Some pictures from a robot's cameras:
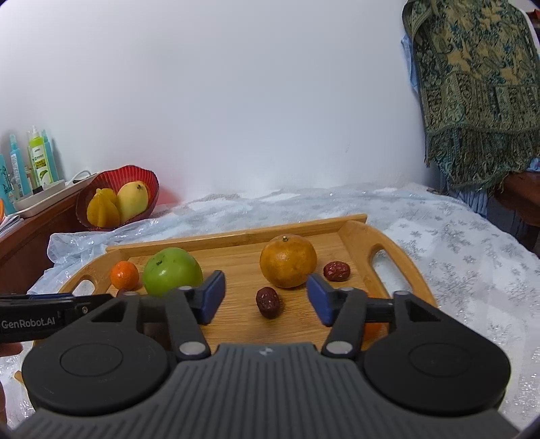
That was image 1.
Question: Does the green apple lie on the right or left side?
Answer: left

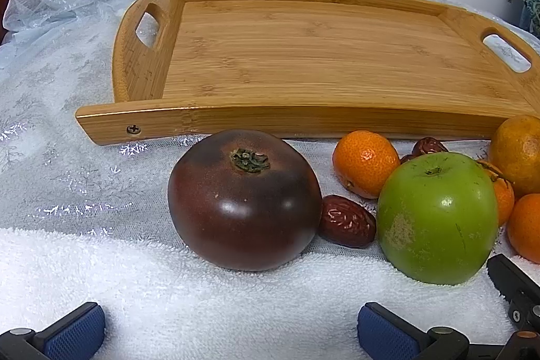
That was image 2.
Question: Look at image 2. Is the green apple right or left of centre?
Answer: right

